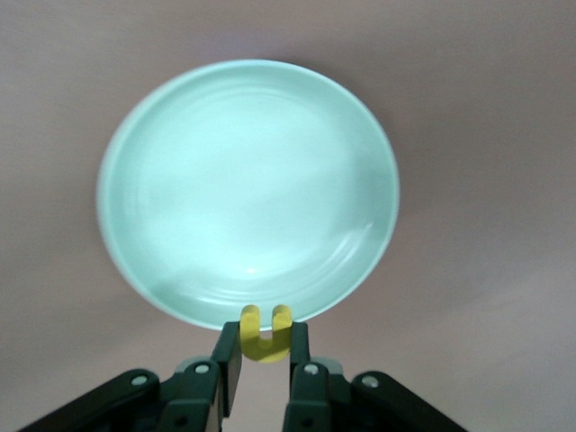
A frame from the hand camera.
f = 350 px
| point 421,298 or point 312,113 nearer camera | point 312,113 |
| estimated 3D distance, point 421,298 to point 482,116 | 169 millimetres |
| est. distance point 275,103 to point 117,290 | 187 millimetres |
